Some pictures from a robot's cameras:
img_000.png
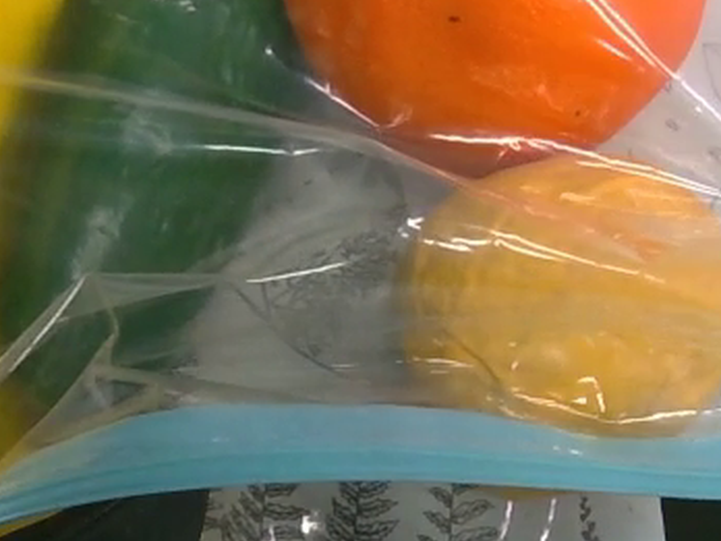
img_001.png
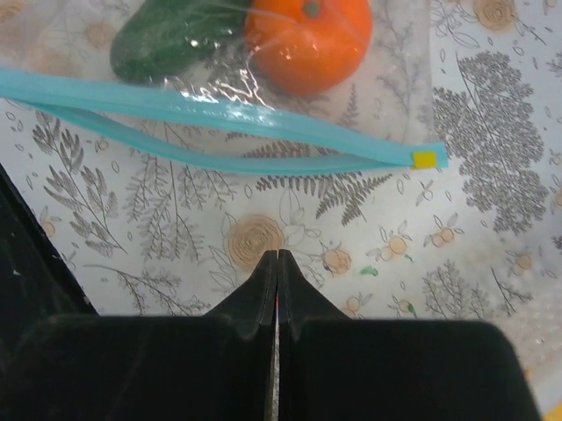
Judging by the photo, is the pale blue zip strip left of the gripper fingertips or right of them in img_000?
left
